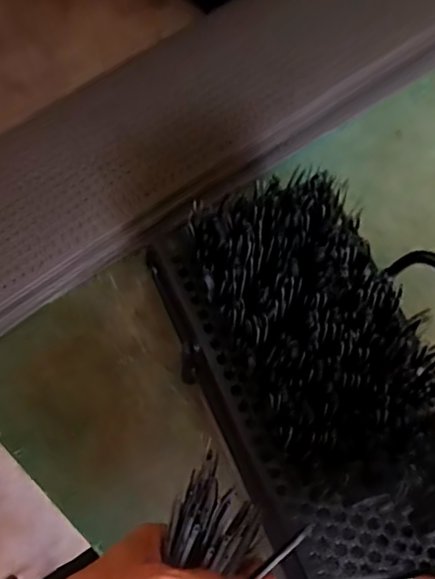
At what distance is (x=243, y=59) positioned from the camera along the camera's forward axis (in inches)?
22.61

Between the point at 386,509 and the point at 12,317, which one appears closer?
the point at 386,509

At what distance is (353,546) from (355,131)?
0.394 m

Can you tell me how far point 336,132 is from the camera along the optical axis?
0.592m

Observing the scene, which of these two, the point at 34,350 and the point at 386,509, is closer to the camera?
the point at 386,509

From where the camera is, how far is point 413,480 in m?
0.333

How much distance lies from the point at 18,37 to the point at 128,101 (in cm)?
104.7

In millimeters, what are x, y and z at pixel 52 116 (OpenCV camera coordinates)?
(-146, -144, 543)

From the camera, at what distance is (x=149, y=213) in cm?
50.5

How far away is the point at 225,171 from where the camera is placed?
20.90 inches

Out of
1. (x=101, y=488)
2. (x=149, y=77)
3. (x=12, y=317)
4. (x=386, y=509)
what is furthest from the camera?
(x=149, y=77)

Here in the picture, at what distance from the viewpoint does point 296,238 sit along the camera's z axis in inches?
16.00

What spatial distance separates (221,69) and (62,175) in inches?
6.69

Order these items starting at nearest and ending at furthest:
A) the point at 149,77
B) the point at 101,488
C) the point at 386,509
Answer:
the point at 386,509, the point at 101,488, the point at 149,77

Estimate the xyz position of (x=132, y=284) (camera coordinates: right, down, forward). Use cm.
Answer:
(-7.4, 0.0, 50.4)

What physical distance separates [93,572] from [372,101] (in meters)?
0.500

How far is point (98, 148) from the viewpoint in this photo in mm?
526

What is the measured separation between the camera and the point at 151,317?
0.491 m

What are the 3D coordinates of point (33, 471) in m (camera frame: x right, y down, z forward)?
(-0.141, 0.139, 0.419)

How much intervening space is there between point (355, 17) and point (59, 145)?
297 millimetres

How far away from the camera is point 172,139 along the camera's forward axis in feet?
1.759

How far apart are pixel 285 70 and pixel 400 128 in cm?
12.3
